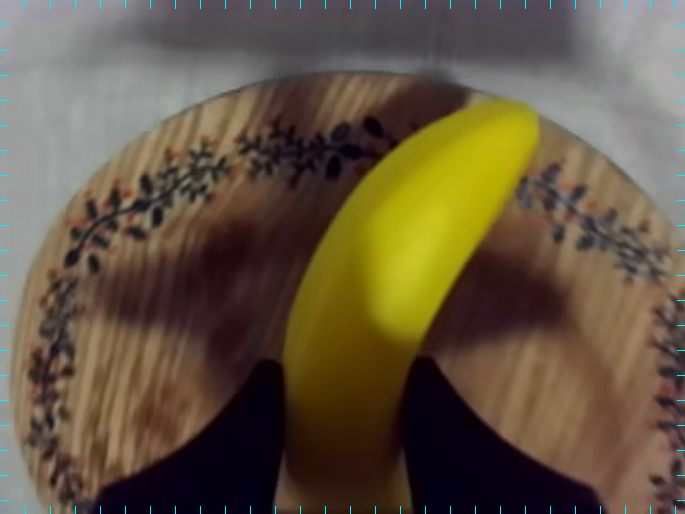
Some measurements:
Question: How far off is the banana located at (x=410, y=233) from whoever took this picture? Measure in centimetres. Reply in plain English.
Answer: 10.5 centimeters from the camera.

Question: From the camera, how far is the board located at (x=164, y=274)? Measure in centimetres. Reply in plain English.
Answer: Looks like 18.3 centimeters.

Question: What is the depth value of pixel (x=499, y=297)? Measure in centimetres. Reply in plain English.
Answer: Roughly 17.4 centimeters.

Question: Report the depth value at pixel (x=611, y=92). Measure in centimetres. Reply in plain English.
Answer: It's roughly 16.0 centimeters from the lens.

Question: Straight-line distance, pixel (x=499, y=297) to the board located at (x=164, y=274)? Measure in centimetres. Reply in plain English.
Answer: I get 11.7 centimeters.

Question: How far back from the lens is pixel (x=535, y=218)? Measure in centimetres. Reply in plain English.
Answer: Maybe 16.2 centimeters.

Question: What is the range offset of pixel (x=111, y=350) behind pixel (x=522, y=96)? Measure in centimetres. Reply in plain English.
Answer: Pixel (x=111, y=350) is 2.9 centimeters farther back.

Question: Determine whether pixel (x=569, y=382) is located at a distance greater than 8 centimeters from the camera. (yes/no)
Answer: Yes

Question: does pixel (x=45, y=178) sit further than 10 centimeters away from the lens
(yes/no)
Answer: Yes

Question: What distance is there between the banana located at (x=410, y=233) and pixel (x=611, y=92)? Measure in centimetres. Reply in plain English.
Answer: It's about 10.9 centimeters.

